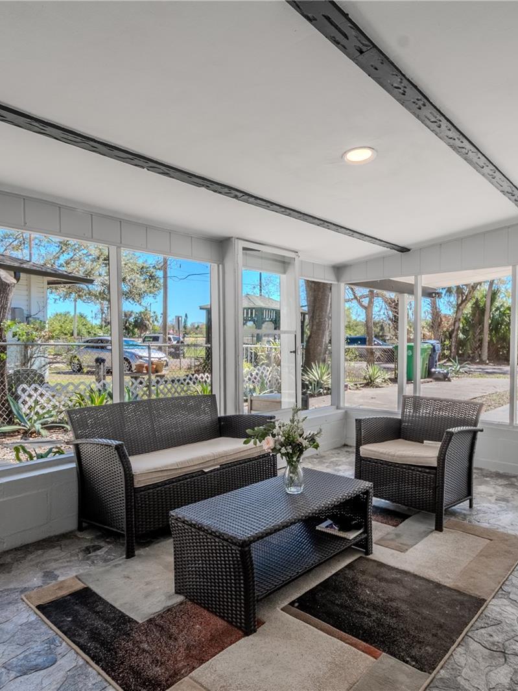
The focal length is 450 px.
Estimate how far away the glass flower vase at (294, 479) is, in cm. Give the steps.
Endpoints: (293, 461), (293, 494)
Real size ~ 20.3 cm
Size in pixels = 494 - 461 = 33 px
Depth = focal length * real size / size in pixels = 450 * 20.3 / 33 = 276.8 cm
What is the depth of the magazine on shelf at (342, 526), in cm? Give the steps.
Endpoints: (317, 524), (361, 532)
Real size ~ 29.1 cm
Size in pixels = sqrt((361 - 317)**2 + (532 - 524)**2) = 45 px
Depth = focal length * real size / size in pixels = 450 * 29.1 / 45 = 291.0 cm
